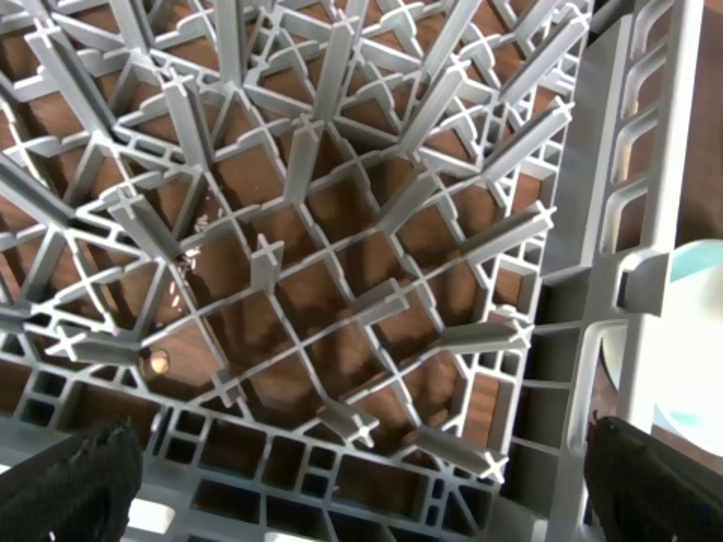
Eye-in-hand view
how far is the blue bowl at (695, 407) away from the gripper tips
(Unit: inches)
=> approx. 11 inches
